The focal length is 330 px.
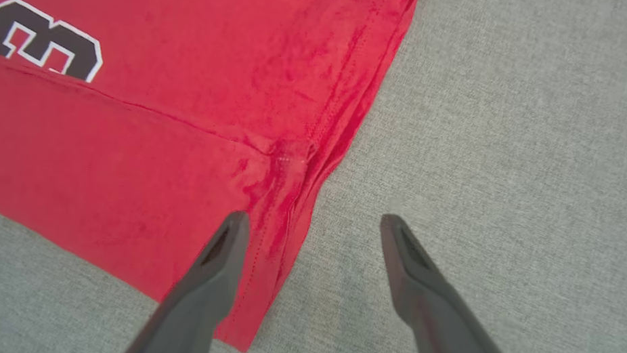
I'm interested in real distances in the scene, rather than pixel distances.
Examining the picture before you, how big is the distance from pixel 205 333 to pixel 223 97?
0.140 metres

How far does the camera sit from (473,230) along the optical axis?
0.178 meters

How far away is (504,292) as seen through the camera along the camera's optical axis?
172 mm

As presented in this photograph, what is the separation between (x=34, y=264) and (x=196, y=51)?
0.489ft

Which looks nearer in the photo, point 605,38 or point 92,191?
point 92,191

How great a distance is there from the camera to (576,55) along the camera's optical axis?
0.672 ft

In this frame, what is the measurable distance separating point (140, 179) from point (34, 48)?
10.8 centimetres

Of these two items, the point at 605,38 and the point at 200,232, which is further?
the point at 605,38

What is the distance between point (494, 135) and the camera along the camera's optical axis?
189mm

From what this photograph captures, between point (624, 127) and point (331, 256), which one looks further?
point (624, 127)

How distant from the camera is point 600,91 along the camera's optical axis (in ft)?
0.655

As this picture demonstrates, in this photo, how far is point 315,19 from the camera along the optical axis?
19.6 centimetres

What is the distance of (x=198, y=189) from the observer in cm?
17.5

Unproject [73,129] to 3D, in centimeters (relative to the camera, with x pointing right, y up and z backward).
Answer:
(-13.3, 2.6, -17.9)

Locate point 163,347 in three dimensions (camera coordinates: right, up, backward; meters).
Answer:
(-0.029, -0.034, -0.063)

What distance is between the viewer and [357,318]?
168 mm

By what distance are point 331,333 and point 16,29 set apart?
0.839 feet
